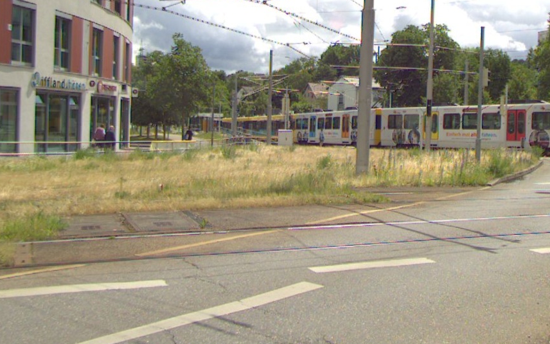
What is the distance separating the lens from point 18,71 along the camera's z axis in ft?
97.8

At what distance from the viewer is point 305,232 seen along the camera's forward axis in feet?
27.9

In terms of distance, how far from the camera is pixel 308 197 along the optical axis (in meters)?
12.3

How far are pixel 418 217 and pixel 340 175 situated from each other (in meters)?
5.37

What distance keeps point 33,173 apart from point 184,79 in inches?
1153

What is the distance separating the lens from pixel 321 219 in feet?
32.0

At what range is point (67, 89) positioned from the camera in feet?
112

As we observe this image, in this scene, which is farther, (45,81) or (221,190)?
(45,81)

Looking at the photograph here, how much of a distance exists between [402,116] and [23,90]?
2974cm

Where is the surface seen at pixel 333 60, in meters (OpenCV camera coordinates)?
(3.92, -7.04, 41.25)

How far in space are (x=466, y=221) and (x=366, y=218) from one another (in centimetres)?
153

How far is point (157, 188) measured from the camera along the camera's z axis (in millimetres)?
12948

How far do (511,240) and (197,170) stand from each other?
33.9ft

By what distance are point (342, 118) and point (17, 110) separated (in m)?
34.1

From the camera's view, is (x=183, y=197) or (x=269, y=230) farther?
(x=183, y=197)

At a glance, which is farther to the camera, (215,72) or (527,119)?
(215,72)

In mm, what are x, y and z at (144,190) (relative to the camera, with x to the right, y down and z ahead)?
(-2580, 342, 12797)

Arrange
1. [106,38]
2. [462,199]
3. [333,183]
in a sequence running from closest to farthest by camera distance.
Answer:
[462,199] → [333,183] → [106,38]

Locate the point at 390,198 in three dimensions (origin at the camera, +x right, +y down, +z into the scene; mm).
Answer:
(2260, 492, 12339)

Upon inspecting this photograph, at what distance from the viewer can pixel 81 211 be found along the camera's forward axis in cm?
1029

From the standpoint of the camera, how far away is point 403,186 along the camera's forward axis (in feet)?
47.1

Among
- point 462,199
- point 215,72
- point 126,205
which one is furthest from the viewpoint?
point 215,72

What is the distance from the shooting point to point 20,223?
8.62 meters
